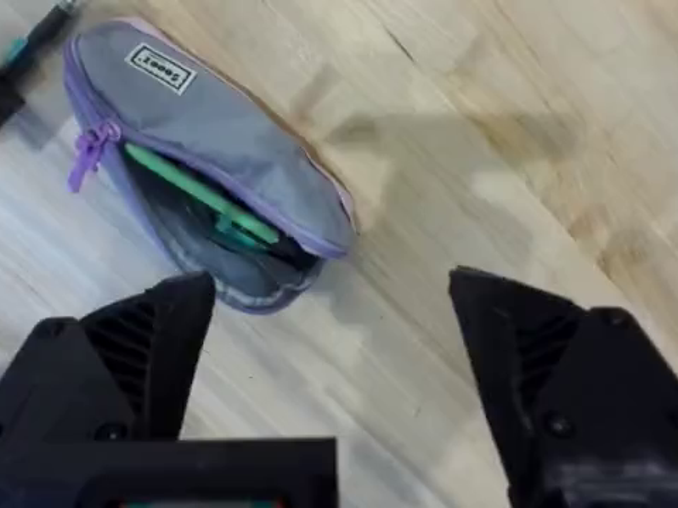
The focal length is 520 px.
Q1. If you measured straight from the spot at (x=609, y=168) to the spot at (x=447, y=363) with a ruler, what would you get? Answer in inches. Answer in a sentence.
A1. I get 7.5 inches.

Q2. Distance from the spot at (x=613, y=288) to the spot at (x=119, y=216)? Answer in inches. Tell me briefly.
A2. About 15.2 inches, straight-line.

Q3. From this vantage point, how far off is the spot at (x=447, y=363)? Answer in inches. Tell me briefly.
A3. About 16.5 inches from the camera.

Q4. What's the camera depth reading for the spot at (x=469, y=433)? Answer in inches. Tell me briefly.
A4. 17.0 inches or so.

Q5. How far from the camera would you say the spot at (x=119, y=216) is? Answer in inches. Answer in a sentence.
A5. It's roughly 15.7 inches from the lens.

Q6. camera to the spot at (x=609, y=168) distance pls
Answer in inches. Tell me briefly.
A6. 14.9 inches, roughly.

